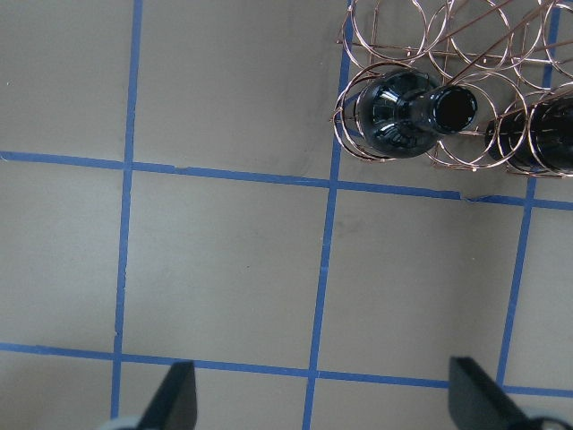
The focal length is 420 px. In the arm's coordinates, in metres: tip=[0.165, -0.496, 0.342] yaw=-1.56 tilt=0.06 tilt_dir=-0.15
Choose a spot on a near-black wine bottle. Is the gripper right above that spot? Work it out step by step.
Near-black wine bottle: at (405, 111)
Going straight down, the gripper lands at: (296, 248)
Offset right in the picture ≈ 0.074 m
Offset up in the picture ≈ 0.122 m
Picture right, in the arm's axes = (cos(yaw), sin(yaw)) = (cos(-1.56), sin(-1.56)) = (0.011, -1.000)
Picture up, in the arm's axes = (-sin(yaw), cos(yaw)) = (1.000, 0.011)
Move = offset right · picture right + offset up · picture up = 0.074 · (0.011, -1.000) + 0.122 · (1.000, 0.011) = (0.123, -0.073) m
Target = tip + move = (0.165, -0.496) + (0.123, -0.073) = (0.288, -0.569) m
Length of the move = √(0.123² + (-0.073)²) = 0.143 m
Lined up (within 0.02 m)? 0.143 ≥ 0.02, so no
